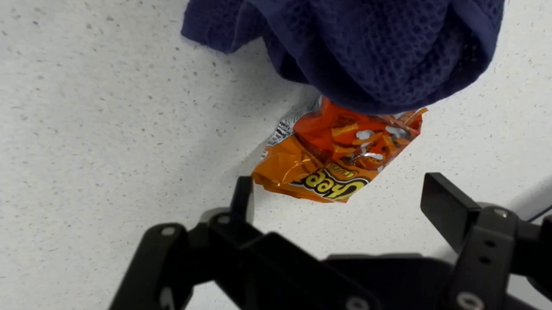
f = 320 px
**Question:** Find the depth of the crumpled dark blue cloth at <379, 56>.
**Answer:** about 14.2 cm

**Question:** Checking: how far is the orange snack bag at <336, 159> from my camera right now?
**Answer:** about 21.6 cm

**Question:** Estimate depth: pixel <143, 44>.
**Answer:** about 18.2 cm

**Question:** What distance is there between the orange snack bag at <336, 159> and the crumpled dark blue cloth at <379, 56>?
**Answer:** about 8.8 cm

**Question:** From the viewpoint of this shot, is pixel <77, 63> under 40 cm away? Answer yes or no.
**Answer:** yes

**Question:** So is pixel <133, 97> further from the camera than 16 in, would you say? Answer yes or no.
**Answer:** no

